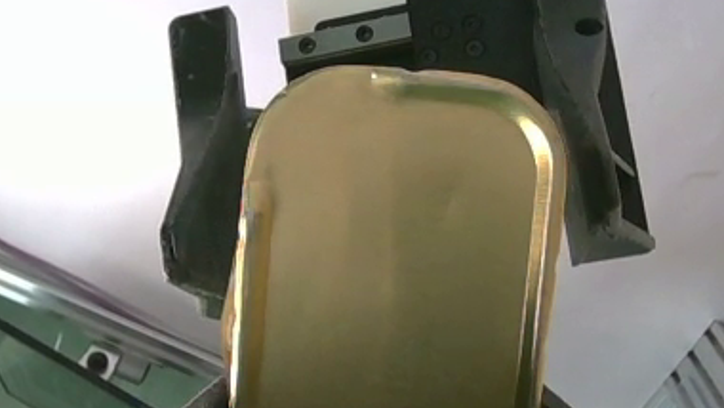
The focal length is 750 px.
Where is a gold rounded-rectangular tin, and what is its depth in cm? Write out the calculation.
Position in the image: (387, 315)
Edges: (227, 340), (541, 374)
Apparent span = sqrt((541 - 227)**2 + (374 - 340)**2) = 316 px
Actual span ~ 5.2 cm
Distance = focal length * actual span / apparent span = 750 * 5.2 / 316 = 12.3 cm
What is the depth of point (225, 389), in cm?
13.3
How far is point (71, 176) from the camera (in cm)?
75.4
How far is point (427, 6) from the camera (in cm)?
24.4
